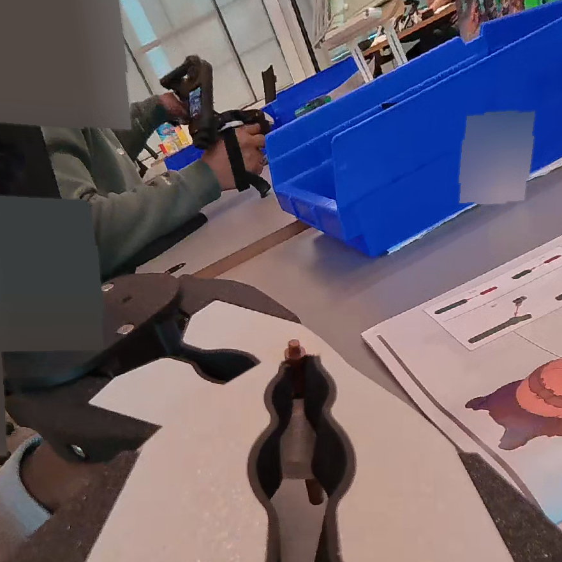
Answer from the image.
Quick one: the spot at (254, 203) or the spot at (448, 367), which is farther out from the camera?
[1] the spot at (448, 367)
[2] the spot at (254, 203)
[2] the spot at (254, 203)

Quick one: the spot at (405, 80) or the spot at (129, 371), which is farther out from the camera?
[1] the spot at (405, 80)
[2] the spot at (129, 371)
[1] the spot at (405, 80)

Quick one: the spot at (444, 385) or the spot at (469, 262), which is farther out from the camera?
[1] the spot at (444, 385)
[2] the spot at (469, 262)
[2] the spot at (469, 262)

